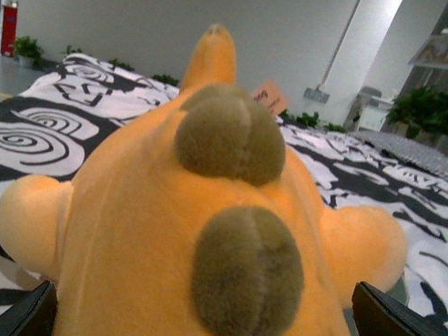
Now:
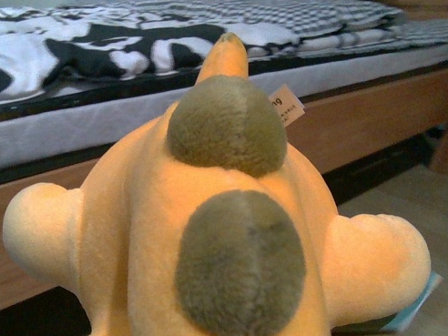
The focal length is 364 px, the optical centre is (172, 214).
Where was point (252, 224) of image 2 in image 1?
moved
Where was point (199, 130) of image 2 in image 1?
moved
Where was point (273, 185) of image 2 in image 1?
moved
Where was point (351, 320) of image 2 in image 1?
moved
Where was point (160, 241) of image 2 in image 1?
moved
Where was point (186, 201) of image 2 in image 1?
moved
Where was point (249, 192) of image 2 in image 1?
moved
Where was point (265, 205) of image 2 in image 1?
moved
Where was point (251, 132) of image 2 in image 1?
moved
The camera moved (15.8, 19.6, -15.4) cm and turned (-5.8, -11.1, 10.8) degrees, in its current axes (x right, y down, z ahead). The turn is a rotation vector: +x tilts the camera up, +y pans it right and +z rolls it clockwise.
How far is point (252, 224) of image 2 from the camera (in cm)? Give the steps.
In image 1: it moved, so can't triangulate
Depth ≈ 5.6 cm
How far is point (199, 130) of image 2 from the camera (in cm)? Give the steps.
In image 1: it moved, so can't triangulate
Depth ≈ 6.4 cm
